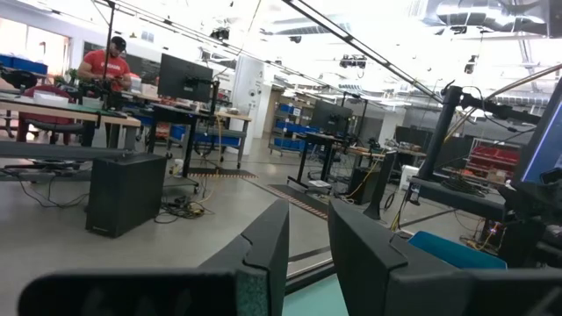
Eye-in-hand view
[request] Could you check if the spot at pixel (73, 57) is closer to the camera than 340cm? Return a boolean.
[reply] false
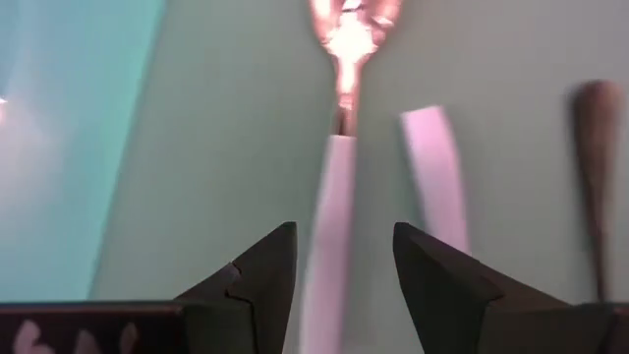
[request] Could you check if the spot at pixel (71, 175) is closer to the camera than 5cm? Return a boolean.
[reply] false
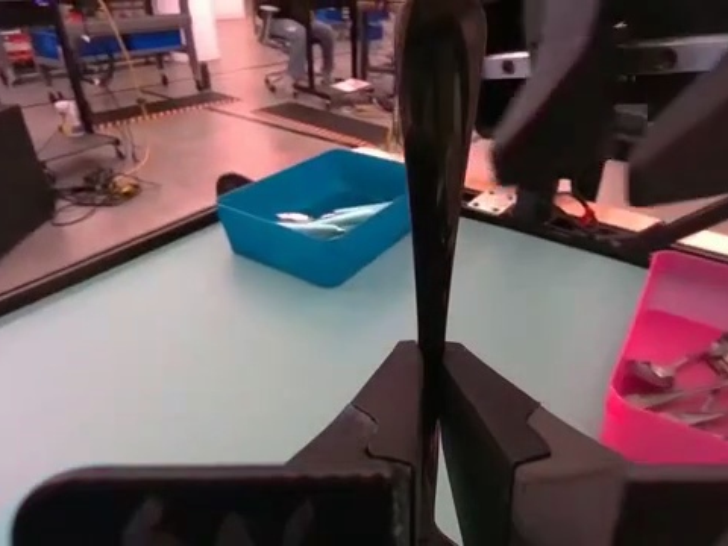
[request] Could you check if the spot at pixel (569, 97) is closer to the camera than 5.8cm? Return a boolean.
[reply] false
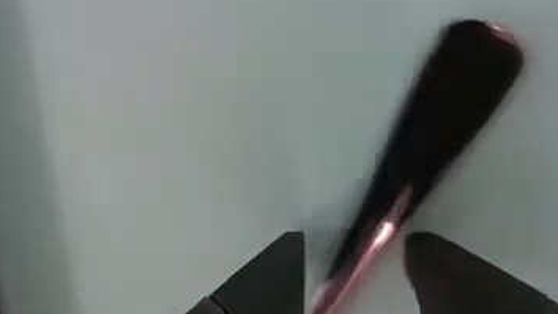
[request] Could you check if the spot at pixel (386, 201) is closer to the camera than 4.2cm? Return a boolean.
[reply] false
